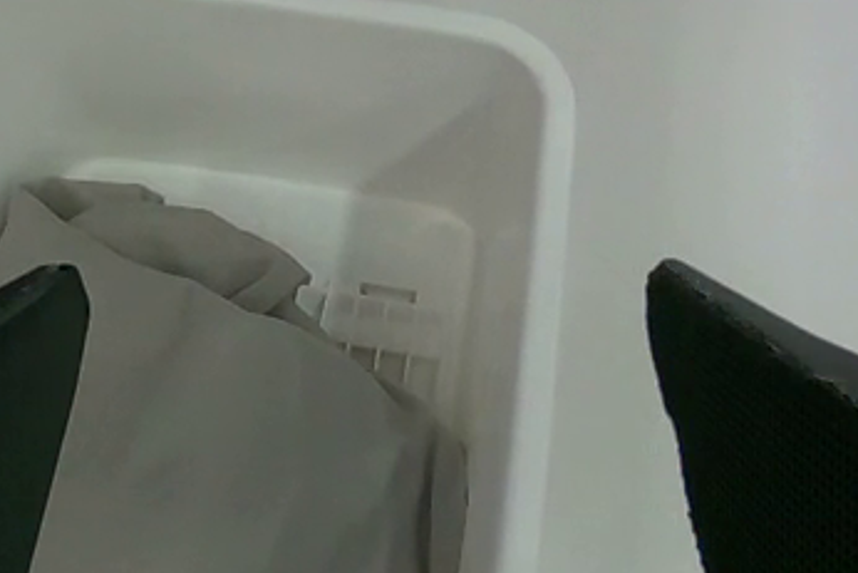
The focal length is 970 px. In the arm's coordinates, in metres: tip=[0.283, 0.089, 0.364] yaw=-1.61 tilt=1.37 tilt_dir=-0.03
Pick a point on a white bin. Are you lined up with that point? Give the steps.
White bin: at (539, 212)
Going straight down, the gripper lands at: (381, 521)
Error right in the image ≈ 0.058 m
Error up in the image ≈ 0.095 m
Image right, in the arm's axes = (cos(yaw), sin(yaw)) = (cos(-1.61), sin(-1.61)) = (-0.039, -0.999)
Image up, in the arm's axes = (-sin(yaw), cos(yaw)) = (0.999, -0.039)
Move = error right · image right + error up · image up = 0.058 · (-0.039, -0.999) + 0.095 · (0.999, -0.039) = (0.093, -0.062) m
Target = tip + move = (0.283, 0.089) + (0.093, -0.062) = (0.376, 0.027) m
Distance to move = √(0.093² + (-0.062)²) = 0.112 m
Lined up (within 0.02 m)? 0.112 ≥ 0.02, so no
